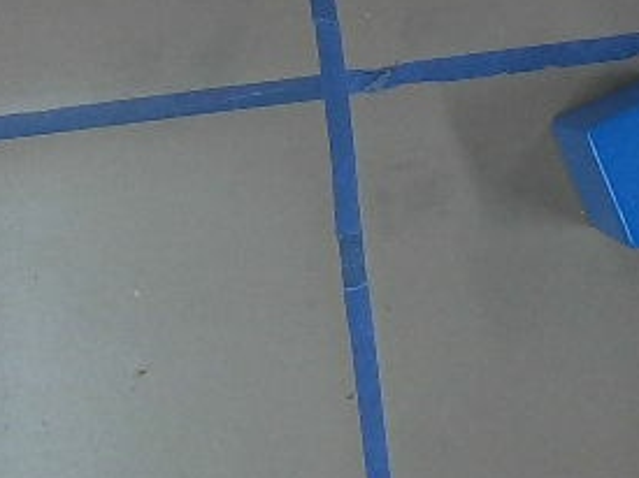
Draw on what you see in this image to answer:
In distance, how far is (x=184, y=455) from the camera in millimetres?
459

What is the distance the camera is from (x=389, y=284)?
45.1 cm

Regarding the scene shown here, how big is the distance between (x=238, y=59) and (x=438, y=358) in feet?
0.490

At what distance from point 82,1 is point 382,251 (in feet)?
0.521

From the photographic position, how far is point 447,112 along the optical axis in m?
0.440

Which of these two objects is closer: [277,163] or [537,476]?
[277,163]

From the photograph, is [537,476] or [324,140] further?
[537,476]

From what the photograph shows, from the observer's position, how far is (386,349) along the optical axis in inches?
17.93

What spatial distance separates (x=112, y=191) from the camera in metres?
0.439

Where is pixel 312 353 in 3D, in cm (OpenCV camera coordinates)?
(-0.3, 4.8, 45.4)

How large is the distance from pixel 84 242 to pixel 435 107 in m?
0.154

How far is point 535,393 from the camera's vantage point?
46.2 centimetres

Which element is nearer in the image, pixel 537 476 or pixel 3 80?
pixel 3 80

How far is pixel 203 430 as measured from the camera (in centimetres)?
45.8

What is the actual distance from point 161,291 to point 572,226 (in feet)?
0.561

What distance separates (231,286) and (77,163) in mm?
81

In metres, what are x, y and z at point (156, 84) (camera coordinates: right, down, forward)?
(-0.066, -0.063, 0.432)

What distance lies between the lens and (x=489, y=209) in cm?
44.7

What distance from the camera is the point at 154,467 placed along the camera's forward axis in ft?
1.508

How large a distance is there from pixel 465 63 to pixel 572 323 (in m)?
0.117

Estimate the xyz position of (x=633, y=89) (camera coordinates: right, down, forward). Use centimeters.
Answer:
(12.2, -5.9, 42.8)
